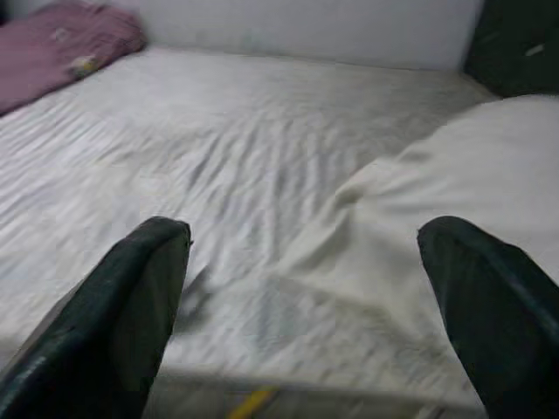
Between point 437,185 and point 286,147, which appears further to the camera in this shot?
point 286,147

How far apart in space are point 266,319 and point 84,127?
624 millimetres

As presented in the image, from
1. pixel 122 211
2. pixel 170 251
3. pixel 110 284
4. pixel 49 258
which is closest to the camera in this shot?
pixel 110 284

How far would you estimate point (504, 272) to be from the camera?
0.069 metres

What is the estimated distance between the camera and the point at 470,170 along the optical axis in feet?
1.191

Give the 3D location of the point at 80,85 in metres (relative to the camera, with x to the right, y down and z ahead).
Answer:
(-0.546, -0.336, 0.974)

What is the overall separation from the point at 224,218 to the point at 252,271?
11.6 centimetres

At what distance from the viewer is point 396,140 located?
0.798 m

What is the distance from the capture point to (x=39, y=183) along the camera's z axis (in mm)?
566

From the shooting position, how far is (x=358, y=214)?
1.306 ft

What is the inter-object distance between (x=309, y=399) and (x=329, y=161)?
1.496 feet

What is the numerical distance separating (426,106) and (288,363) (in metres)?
0.894

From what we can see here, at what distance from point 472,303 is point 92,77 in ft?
3.940

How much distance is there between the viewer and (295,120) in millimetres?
850

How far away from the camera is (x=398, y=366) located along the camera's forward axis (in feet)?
1.099

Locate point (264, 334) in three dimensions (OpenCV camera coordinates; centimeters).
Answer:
(-1.5, 12.8, 35.5)

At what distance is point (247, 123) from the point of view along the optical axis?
2.674 feet

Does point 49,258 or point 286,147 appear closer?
point 49,258

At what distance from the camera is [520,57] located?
995 millimetres

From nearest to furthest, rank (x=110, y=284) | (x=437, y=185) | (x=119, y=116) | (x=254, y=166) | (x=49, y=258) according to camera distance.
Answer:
(x=110, y=284), (x=437, y=185), (x=49, y=258), (x=254, y=166), (x=119, y=116)

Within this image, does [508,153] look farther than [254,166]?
No

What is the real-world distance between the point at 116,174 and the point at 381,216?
17.67 inches

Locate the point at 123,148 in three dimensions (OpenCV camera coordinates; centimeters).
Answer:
(-29.8, -11.1, 67.9)
